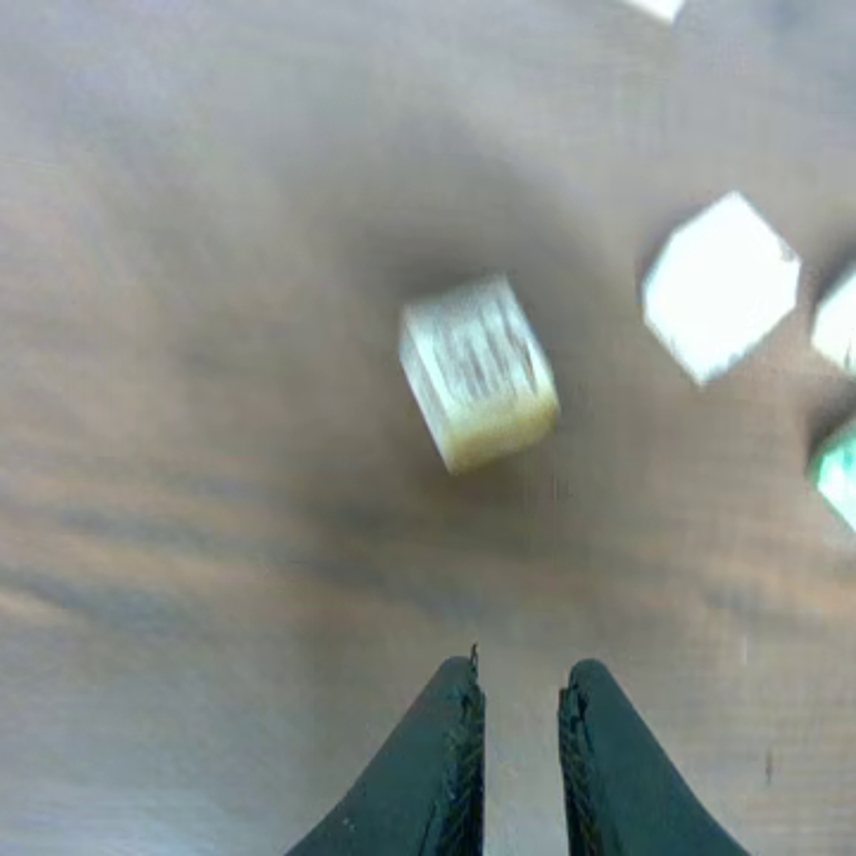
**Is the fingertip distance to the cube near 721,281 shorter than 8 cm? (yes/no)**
no

